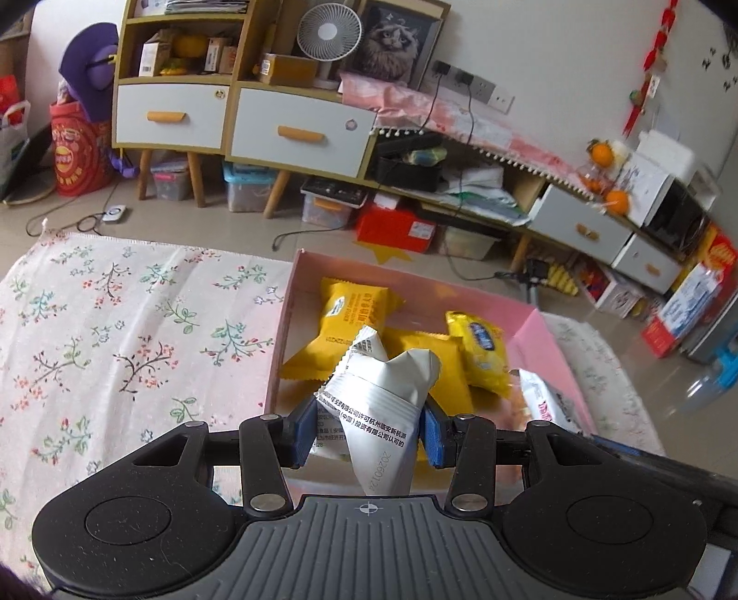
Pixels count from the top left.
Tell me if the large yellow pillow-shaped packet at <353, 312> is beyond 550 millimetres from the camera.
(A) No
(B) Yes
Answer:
(A)
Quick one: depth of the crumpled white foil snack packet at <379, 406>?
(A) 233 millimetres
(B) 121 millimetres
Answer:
(B)
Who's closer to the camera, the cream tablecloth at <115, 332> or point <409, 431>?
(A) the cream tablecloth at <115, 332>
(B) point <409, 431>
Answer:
(B)
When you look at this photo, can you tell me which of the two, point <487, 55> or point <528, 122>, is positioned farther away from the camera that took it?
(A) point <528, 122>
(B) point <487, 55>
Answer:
(A)
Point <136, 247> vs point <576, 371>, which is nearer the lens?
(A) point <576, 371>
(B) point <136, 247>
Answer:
(B)
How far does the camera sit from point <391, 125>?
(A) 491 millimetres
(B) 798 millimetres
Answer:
(B)
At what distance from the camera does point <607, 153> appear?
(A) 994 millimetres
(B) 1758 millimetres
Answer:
(A)
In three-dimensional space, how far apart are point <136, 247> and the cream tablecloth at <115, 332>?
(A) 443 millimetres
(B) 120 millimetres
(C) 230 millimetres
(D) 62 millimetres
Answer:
(B)
